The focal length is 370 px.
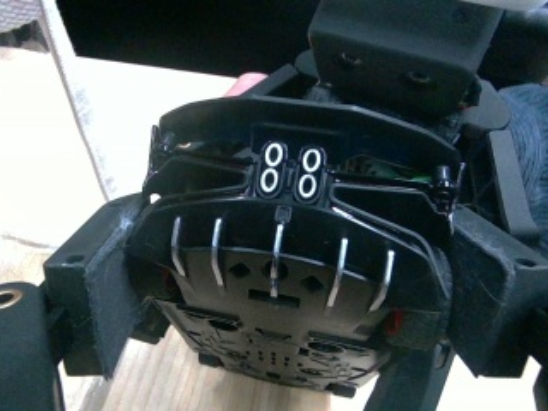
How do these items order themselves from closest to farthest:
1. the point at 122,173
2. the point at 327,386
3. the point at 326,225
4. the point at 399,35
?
the point at 326,225 → the point at 399,35 → the point at 327,386 → the point at 122,173

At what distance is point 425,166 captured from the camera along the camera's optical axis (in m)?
0.079

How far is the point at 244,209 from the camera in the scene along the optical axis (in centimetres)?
7.1

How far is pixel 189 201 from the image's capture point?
2.90 inches

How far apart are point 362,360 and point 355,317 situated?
0.065ft

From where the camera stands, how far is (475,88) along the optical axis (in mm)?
130

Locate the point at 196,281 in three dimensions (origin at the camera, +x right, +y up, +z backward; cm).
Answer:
(-1.7, -1.7, -8.1)

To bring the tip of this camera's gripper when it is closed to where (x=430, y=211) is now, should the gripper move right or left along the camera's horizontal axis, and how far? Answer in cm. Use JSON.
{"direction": "right", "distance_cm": 3.0}

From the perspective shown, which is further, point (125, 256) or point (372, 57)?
point (372, 57)

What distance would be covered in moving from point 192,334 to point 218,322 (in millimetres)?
21

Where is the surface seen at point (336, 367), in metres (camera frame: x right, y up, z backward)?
(0.016, -0.043, -0.099)

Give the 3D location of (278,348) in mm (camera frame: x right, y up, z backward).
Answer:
(1, -38, -98)

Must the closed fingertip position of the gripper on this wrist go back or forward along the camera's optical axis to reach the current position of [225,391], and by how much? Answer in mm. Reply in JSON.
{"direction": "forward", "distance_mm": 67}

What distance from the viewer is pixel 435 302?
0.074 m

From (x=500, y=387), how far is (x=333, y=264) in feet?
0.600

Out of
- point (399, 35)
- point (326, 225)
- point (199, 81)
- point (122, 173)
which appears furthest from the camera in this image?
point (199, 81)

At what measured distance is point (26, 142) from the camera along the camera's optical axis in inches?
11.60

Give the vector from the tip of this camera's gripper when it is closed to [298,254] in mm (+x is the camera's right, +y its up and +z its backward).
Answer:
(4, -2, 43)

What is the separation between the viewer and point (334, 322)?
8.2 cm

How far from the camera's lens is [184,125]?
0.271 ft

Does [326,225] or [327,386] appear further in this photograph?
[327,386]

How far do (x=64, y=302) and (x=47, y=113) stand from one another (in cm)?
32.4

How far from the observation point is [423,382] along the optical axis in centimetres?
9.3

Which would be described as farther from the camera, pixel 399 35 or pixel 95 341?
pixel 399 35

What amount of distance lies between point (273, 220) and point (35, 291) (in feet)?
0.153

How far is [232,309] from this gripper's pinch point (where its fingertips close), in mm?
34

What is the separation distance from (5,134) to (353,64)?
0.316 metres
